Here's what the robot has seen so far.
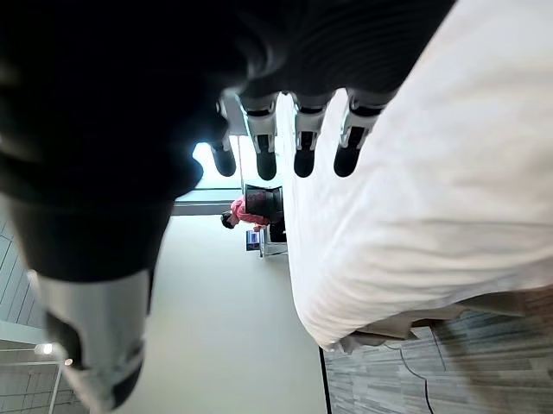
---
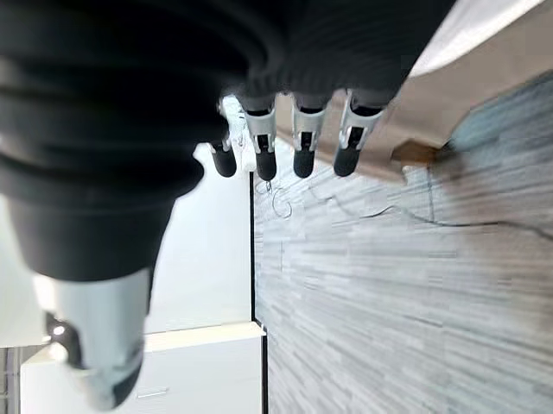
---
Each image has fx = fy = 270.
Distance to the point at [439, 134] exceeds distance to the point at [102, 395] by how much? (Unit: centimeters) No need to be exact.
35
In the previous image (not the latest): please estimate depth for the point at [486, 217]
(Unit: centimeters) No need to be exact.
21
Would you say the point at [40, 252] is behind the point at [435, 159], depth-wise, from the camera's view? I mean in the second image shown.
no
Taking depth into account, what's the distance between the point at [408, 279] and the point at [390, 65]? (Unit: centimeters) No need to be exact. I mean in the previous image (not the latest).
33
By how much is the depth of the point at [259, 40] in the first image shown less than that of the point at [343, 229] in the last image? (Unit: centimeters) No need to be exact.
103
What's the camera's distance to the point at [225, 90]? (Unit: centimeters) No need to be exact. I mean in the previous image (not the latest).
6
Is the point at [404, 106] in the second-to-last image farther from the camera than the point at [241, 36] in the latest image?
yes
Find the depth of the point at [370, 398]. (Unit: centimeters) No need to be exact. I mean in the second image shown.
94
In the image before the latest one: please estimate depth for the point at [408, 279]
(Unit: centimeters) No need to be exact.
35
